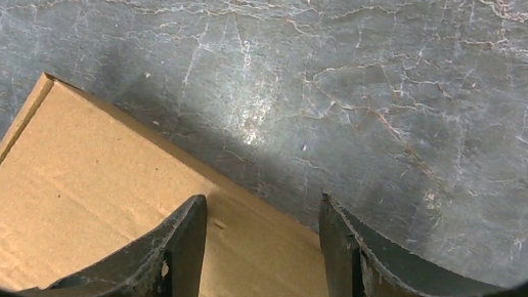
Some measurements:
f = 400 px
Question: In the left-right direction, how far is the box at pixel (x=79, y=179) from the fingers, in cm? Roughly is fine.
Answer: 8 left

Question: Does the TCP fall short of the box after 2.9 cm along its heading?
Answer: No.

